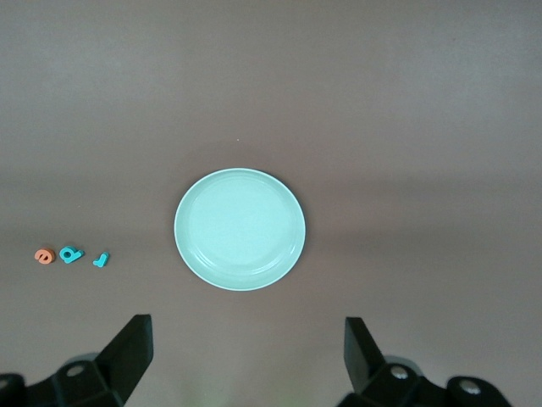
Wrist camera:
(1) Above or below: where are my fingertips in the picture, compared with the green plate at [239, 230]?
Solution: below
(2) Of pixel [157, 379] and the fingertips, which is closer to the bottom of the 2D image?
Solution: pixel [157, 379]
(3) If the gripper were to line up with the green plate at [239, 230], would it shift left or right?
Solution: left
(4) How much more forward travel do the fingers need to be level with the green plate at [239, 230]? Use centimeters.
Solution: about 35.4 cm
